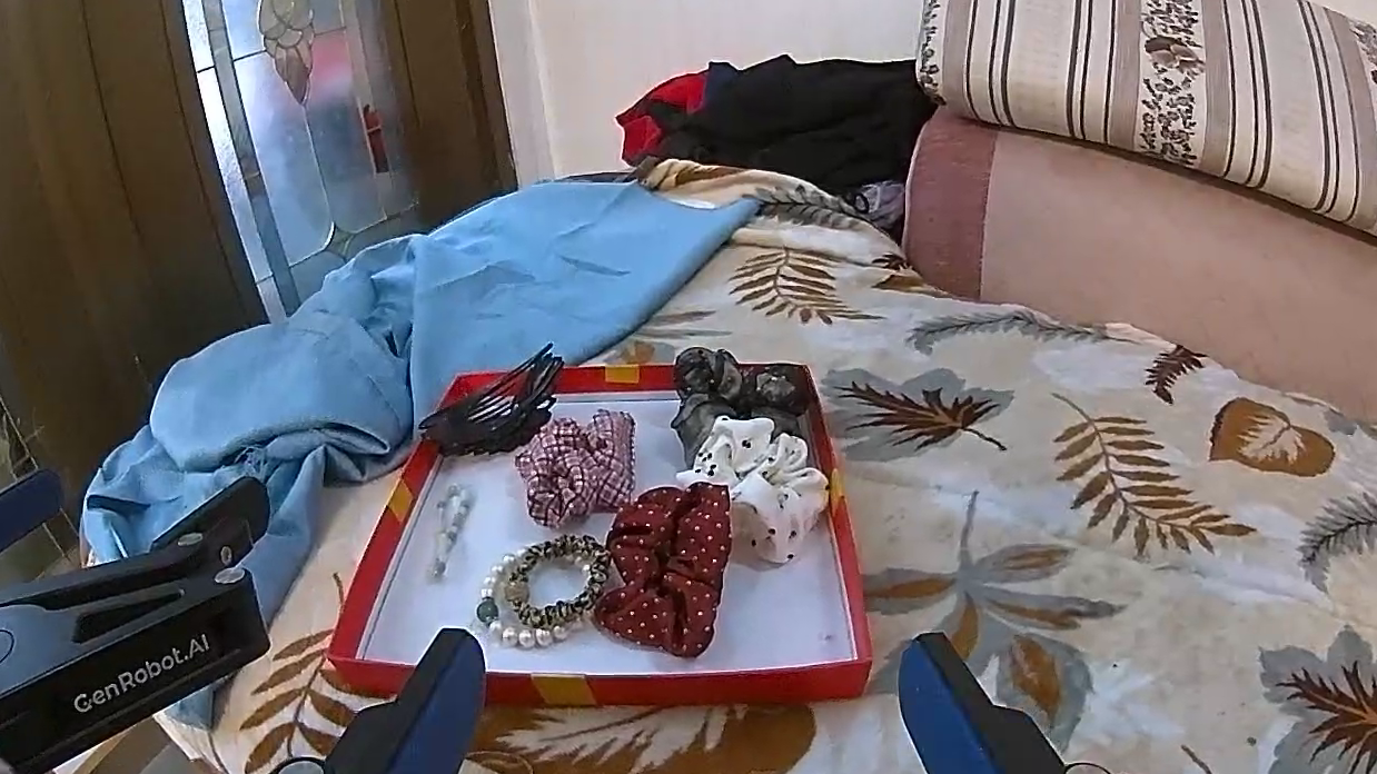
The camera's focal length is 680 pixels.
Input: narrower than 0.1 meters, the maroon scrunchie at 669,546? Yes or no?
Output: yes
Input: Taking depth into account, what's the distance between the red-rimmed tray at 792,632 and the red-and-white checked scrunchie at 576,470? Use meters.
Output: 0.148 meters
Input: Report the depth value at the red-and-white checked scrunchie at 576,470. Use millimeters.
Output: 380 millimeters
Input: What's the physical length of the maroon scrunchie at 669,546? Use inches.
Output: 3.2 inches
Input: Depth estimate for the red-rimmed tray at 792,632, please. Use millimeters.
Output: 332 millimeters
